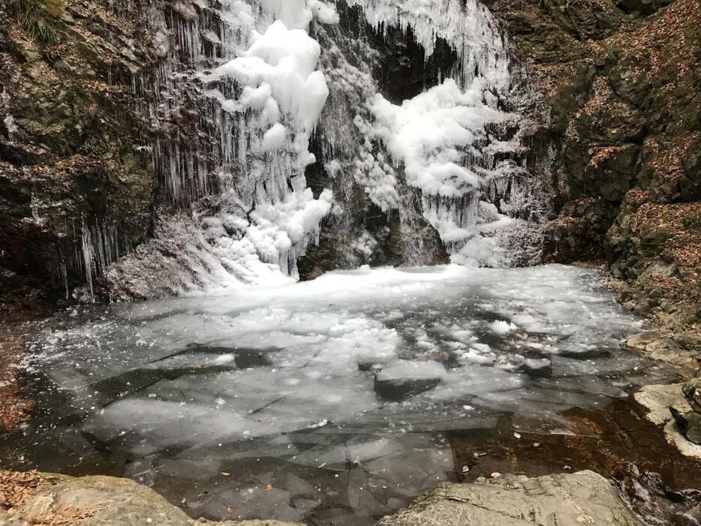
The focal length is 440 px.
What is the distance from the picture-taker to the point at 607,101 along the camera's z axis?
28.8 ft

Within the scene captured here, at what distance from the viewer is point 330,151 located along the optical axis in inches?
360

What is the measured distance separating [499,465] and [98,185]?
21.5ft

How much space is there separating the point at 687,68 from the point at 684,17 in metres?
1.49

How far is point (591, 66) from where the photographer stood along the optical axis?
9.28 metres

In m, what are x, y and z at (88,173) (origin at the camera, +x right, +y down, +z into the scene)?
(-3.86, -1.31, 6.55)

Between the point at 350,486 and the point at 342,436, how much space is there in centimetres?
55

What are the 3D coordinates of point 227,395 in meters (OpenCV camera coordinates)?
(-1.10, 1.19, 3.98)

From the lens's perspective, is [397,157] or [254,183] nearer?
[254,183]

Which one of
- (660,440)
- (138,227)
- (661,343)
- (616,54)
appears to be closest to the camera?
(660,440)

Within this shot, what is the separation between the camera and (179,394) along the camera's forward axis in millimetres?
4004

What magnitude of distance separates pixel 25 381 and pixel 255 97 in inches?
231

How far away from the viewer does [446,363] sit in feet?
15.1

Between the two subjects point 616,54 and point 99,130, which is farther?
point 616,54

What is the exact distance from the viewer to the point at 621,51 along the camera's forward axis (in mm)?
8742

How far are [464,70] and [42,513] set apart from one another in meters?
11.6

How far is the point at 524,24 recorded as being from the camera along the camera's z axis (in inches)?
451

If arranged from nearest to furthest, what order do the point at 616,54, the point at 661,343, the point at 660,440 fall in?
the point at 660,440 < the point at 661,343 < the point at 616,54

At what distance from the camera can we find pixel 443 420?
3545 millimetres

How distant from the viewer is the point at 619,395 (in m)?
3.92

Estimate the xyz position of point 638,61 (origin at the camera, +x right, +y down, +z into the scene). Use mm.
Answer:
(5417, -3786, 8375)

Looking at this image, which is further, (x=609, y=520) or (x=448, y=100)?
(x=448, y=100)

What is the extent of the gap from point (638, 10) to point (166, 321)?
41.4 feet
